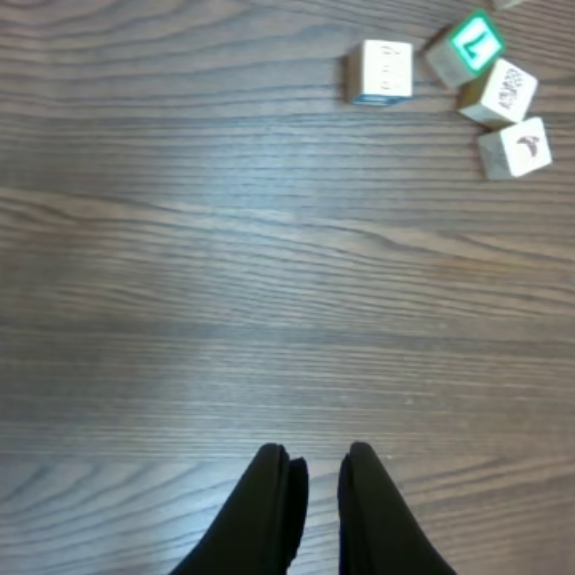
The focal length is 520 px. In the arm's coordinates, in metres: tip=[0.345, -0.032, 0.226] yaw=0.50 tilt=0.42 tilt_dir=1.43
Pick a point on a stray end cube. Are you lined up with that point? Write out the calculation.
Stray end cube: pixel (382, 58)
Spot straight below the gripper: (201, 298)
Offset right in the image: about 0.101 m
Offset up in the image: about 0.141 m
Image right, in the arm's axes = (cos(yaw), sin(yaw)) = (cos(0.50), sin(0.50)) = (0.878, 0.479)
Image up, in the arm's axes = (-sin(yaw), cos(yaw)) = (-0.479, 0.878)
Move = offset right * image right + offset up * image up = 0.101 * (0.878, 0.479) + 0.141 * (-0.479, 0.878) = (0.021, 0.172) m
Target = tip + move = (0.345, -0.032) + (0.021, 0.172) = (0.366, 0.140) m
Length of the move = sqrt(0.021^2 + 0.172^2) = 0.173 m
Lined up (within 0.02 m)? 0.173 >= 0.02, so no
